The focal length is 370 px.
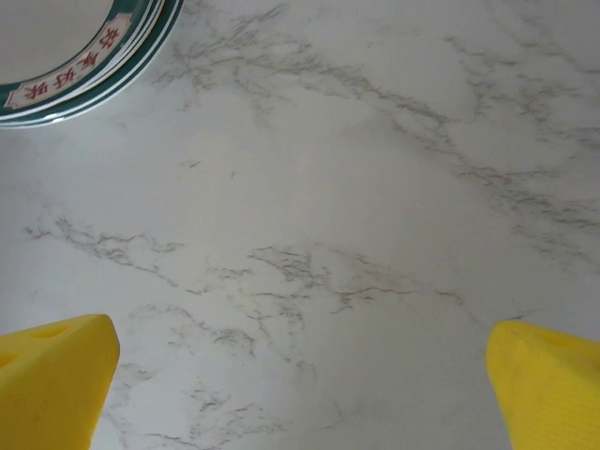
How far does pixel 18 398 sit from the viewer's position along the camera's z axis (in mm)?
64

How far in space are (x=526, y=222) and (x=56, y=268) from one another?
0.29m

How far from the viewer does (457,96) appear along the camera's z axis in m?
0.23

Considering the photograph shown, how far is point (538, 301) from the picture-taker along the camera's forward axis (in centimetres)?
22.3

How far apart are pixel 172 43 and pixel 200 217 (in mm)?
112

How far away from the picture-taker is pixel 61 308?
8.75 inches

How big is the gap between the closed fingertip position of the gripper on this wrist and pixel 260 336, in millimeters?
134

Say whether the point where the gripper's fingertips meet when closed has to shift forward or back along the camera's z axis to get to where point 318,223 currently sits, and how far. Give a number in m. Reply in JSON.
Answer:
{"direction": "forward", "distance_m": 0.130}

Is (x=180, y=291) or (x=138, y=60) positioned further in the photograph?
(x=180, y=291)

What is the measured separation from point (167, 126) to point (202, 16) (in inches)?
2.94

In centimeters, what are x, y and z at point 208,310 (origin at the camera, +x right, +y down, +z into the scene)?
(-5.5, 5.3, 22.2)

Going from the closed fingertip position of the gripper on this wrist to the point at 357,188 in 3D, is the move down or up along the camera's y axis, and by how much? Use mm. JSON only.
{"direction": "up", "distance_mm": 51}

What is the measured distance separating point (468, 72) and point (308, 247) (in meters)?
0.15

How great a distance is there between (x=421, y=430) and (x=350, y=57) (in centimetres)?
23.4

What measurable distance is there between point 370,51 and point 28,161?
226 mm

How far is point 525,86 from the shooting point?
0.23m

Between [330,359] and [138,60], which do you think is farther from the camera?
[330,359]

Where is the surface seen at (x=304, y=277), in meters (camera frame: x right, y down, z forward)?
(0.003, 0.033, 0.224)

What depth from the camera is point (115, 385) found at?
220 mm

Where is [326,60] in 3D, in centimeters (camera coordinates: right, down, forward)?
(1.8, -10.3, 23.1)

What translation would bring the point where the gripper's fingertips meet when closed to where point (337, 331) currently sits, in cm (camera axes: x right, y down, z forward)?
(2.3, 3.6, 12.7)

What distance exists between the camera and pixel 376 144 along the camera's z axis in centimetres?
22.8

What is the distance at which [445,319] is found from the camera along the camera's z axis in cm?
22.2

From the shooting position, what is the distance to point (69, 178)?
0.744 ft
